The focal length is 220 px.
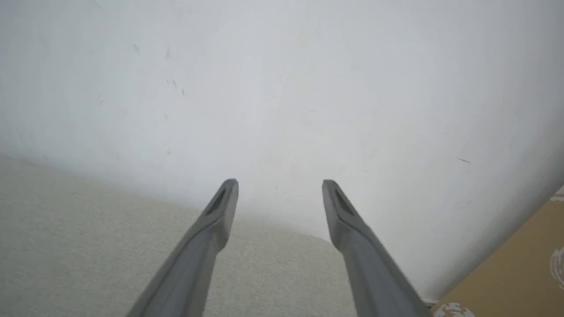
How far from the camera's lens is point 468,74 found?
421 mm

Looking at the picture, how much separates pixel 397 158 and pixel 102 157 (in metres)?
0.709

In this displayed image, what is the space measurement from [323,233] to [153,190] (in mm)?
477

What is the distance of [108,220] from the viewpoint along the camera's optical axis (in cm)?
34.6

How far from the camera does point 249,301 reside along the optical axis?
0.306 meters

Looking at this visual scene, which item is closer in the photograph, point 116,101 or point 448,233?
point 116,101

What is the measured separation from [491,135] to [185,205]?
30.31 inches

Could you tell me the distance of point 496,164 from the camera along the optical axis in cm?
51.3

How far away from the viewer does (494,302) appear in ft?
1.580

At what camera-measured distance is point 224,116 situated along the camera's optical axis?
465 millimetres

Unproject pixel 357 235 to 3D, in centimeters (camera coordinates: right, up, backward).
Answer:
(2.6, -2.7, -7.4)

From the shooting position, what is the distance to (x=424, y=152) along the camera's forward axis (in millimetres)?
497

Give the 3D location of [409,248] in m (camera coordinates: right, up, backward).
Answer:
(0.392, -0.275, -0.650)

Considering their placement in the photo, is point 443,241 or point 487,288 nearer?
point 487,288

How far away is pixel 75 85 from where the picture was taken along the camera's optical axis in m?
0.438

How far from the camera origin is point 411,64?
412 mm

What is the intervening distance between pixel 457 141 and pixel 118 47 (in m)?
0.736

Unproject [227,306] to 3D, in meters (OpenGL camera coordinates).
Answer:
(-0.070, -0.200, -0.289)

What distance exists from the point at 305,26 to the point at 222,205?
1.289 feet

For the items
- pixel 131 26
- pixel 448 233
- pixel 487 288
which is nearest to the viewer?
pixel 131 26

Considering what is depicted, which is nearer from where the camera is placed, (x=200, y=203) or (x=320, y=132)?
(x=320, y=132)

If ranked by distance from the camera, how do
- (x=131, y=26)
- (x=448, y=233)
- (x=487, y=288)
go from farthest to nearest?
(x=448, y=233), (x=487, y=288), (x=131, y=26)

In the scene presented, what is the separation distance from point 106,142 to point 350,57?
57.0cm
